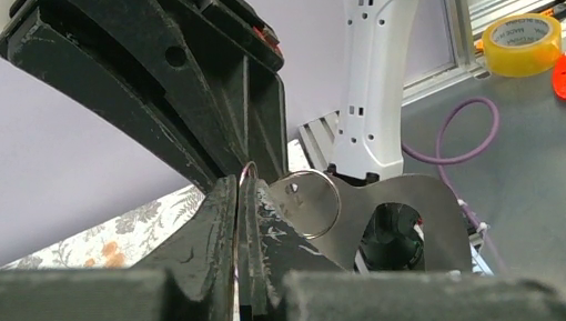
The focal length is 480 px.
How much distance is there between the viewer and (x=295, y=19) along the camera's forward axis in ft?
2.365

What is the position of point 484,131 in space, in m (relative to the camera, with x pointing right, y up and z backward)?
(0.279, 0.041, -0.681)

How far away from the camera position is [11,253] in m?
0.859

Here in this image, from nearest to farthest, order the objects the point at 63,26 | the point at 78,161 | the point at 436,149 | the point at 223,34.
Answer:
the point at 63,26, the point at 223,34, the point at 436,149, the point at 78,161

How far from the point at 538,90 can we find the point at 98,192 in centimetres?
71.9

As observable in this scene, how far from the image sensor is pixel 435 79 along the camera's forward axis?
0.794m

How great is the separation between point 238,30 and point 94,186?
2.297 ft

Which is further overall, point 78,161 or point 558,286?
point 78,161

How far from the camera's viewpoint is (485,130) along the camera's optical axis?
68.3 cm

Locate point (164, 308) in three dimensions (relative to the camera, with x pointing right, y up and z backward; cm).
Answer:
(-0.9, -1.1, -3.6)

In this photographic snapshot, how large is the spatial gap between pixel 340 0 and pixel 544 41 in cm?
30.2

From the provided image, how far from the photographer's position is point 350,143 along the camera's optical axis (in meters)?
0.477

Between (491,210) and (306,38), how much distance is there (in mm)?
362

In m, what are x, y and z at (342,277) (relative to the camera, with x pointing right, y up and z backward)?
(0.004, -0.008, -0.035)

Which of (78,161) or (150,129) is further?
(78,161)

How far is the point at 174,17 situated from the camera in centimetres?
17.2

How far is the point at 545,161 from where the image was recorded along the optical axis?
24.06 inches

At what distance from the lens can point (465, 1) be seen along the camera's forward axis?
28.77 inches

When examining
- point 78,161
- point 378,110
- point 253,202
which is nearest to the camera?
point 253,202

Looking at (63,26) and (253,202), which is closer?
(253,202)

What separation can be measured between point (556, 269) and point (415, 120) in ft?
0.995

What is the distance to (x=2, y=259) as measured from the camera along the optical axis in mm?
853

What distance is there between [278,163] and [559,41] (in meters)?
0.688
